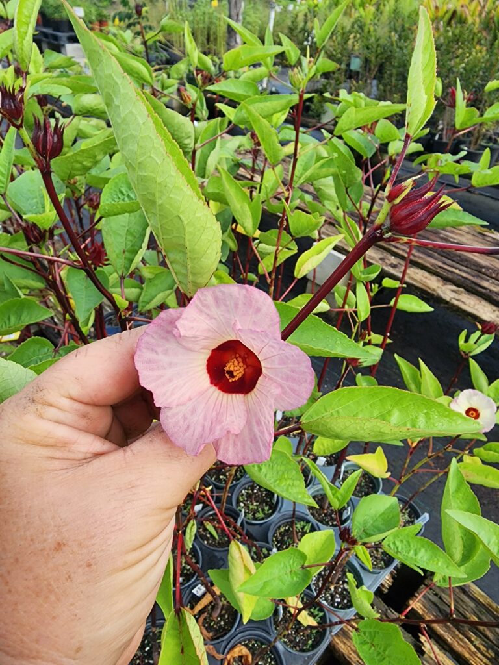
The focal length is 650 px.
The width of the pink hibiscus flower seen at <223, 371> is 0.067 m.
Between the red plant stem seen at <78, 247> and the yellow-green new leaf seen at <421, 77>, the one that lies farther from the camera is the red plant stem.
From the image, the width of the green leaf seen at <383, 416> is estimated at 0.025 m.
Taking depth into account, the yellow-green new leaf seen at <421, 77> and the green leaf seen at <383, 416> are 0.147 m apart.
